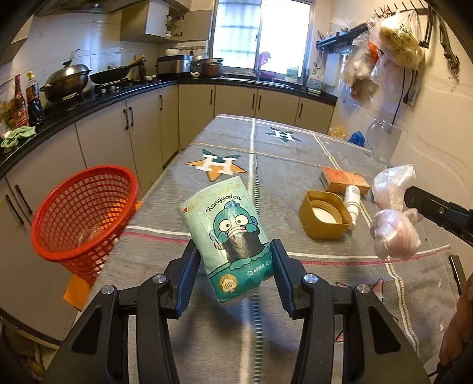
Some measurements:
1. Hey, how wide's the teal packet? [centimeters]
4.1
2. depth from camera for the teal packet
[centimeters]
11.3
